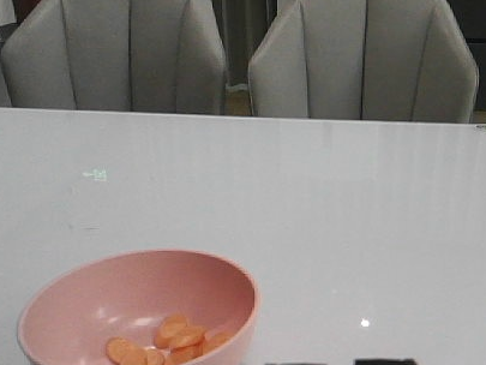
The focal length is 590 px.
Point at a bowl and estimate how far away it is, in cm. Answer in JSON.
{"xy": [118, 295], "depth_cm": 40.3}
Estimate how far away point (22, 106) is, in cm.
128.3
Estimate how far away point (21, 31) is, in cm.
125.1
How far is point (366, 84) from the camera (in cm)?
130.4
